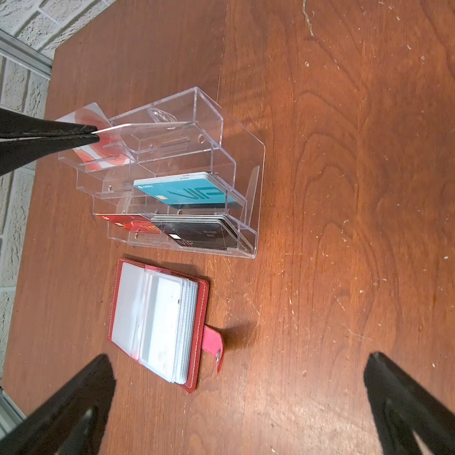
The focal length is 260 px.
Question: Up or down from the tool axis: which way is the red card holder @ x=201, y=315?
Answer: Down

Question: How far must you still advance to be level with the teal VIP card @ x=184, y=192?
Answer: 14.4 cm

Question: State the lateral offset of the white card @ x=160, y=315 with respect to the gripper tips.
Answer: Left by 8.1 cm

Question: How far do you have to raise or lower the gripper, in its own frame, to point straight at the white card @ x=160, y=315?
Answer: Down by 11.9 cm

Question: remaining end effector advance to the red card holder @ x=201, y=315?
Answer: 13.1 cm

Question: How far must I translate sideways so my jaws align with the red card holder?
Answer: Left by 3.5 cm

